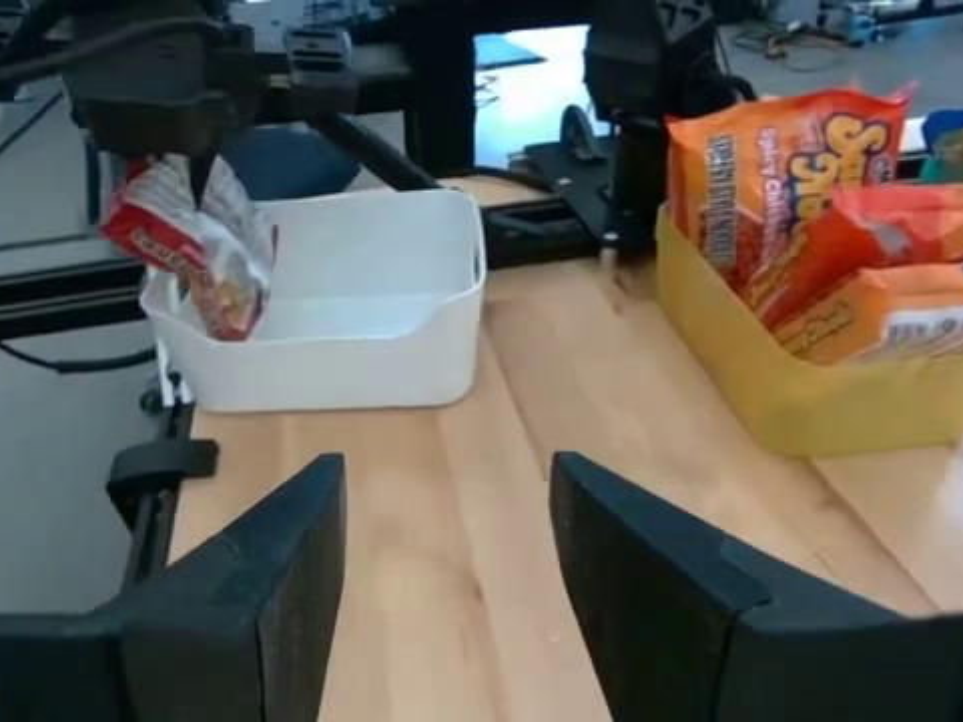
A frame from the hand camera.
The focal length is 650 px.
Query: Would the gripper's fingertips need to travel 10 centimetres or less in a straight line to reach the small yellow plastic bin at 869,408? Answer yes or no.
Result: no
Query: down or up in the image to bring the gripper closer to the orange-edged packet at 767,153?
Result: up
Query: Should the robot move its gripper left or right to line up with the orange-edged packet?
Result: right
